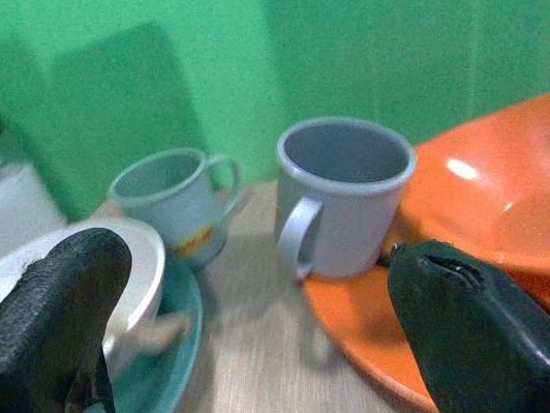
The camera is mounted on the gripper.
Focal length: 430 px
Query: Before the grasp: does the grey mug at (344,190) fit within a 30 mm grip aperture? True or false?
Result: false
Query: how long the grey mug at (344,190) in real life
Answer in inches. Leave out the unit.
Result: 4
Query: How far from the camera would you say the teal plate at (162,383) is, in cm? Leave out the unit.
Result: 24
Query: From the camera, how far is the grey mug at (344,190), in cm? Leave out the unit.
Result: 22
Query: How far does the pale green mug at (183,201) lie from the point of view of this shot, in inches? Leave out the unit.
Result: 13
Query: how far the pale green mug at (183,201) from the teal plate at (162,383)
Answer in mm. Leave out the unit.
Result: 132
